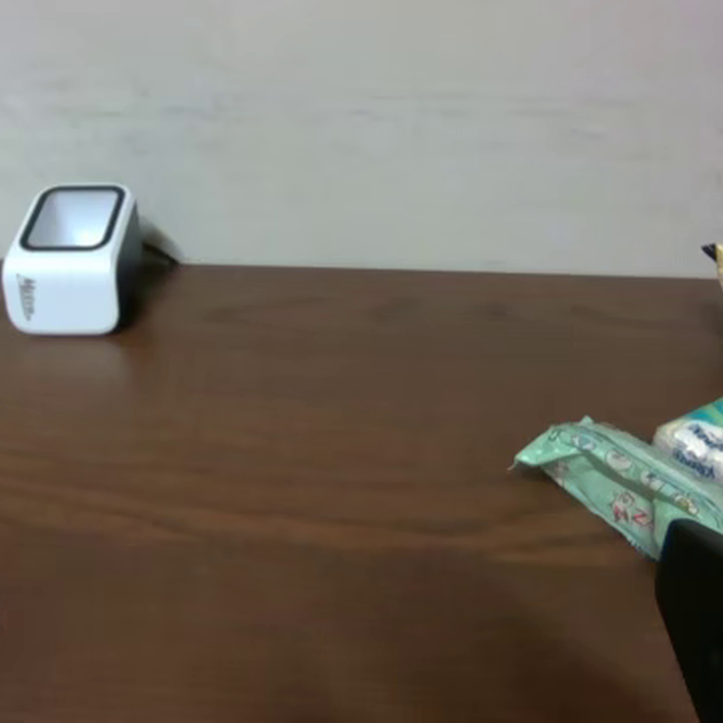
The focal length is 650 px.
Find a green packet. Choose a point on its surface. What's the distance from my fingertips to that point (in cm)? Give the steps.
Where the fingertips would meet: at (306, 598), depth ≈ 9.5 cm
Green packet: at (631, 485), depth ≈ 30.1 cm
Ahead = object depth - fingertip depth = 30.1 - 9.5 = 20.6 cm
Right of the fingertips ≈ 15.1 cm
Down from the fingertips ≈ 2.4 cm
Total distance = √(ahead² + right² + down²) = √(20.6² + 15.1² + 2.4²) = 25.7 cm
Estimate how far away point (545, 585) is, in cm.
29.7
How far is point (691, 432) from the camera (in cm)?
33.1
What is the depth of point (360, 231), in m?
0.59
